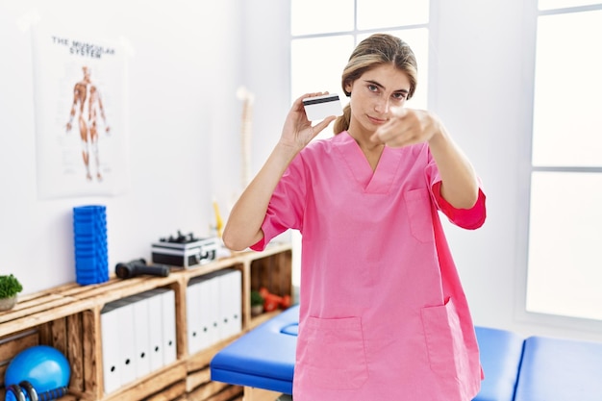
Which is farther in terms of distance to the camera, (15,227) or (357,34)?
(357,34)

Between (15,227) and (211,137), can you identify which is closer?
(15,227)

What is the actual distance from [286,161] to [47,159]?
1477mm

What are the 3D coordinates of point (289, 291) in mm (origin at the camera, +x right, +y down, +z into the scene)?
(-68, 561, 3223)

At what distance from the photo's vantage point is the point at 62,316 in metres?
1.91

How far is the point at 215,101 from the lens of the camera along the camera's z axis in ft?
10.3

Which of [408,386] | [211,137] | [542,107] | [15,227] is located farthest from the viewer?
[211,137]

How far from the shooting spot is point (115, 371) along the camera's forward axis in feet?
6.93

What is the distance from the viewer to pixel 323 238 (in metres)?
1.11

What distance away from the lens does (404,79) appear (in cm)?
109

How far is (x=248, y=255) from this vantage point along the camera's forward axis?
2.88 meters

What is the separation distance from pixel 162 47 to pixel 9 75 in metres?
0.90

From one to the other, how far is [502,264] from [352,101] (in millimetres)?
1927

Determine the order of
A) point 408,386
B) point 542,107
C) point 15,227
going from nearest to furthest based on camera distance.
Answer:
point 408,386 → point 15,227 → point 542,107

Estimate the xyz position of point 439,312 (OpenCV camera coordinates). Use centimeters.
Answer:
(29, 23, 109)

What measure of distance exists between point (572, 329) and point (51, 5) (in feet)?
9.24

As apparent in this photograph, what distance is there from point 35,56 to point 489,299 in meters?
2.42

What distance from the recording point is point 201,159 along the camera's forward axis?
304 centimetres

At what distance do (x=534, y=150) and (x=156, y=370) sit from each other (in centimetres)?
211

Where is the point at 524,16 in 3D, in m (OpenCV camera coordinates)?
(1.11, -0.91, 2.59)

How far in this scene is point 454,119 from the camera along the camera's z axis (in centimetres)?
279

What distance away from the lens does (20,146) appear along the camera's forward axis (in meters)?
2.04

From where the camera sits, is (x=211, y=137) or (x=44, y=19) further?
(x=211, y=137)
